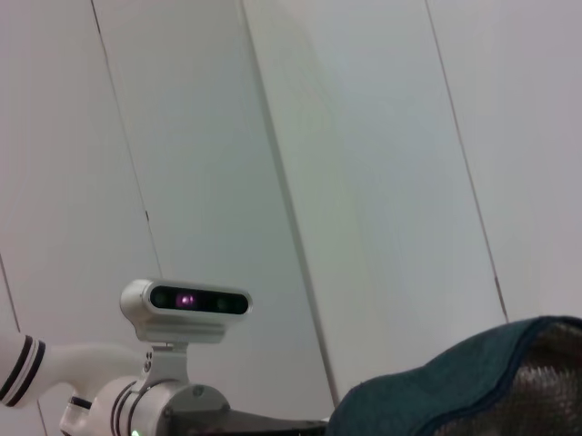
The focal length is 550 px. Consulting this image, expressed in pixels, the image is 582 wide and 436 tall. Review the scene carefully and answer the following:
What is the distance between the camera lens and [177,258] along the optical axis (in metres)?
1.46

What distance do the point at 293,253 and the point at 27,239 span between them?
2.226 ft

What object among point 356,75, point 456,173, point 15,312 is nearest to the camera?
point 456,173

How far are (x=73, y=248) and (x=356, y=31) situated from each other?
936 millimetres

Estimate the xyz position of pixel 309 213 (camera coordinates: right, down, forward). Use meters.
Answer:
(0.031, -0.019, 1.350)

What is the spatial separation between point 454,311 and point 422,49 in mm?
372

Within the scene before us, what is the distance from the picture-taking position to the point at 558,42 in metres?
0.52

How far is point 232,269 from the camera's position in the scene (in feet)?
4.84

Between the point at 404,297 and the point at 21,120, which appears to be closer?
the point at 404,297

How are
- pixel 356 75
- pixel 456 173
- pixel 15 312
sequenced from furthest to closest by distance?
pixel 15 312 > pixel 356 75 > pixel 456 173

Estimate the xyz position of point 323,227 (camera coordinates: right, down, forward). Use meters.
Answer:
(0.061, 0.016, 1.275)

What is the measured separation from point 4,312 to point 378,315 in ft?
3.10

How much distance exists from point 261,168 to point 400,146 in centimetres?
70.4

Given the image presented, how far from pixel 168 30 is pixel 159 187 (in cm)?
42.1

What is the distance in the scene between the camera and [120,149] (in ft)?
4.75

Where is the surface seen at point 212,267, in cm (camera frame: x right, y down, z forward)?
(-22.6, 12.5, 146.9)

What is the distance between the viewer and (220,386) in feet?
4.78

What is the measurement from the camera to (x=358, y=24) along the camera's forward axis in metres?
0.87

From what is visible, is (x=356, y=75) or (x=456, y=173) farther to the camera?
(x=356, y=75)

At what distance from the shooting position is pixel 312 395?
1.49 metres

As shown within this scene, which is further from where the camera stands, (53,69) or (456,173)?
(53,69)

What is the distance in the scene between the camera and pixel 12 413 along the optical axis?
1.38 m

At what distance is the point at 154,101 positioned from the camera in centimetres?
146.6
